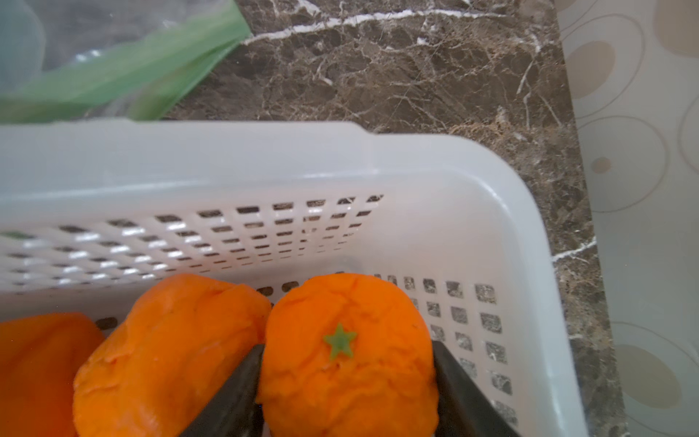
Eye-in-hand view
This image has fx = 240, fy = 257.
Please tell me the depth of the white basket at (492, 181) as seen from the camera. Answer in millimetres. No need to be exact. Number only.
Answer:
81
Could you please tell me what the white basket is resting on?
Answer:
A dark, veined stone-like surface
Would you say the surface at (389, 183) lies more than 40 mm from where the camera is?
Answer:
Yes.
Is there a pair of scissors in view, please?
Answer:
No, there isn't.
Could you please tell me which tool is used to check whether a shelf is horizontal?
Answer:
A spirit level
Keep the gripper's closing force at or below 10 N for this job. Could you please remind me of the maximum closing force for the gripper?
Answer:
The maximum closing force is 10 N.
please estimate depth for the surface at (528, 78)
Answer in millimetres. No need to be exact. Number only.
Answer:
243
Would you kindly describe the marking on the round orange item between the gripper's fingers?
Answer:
It has a small green star-shaped mark on it.
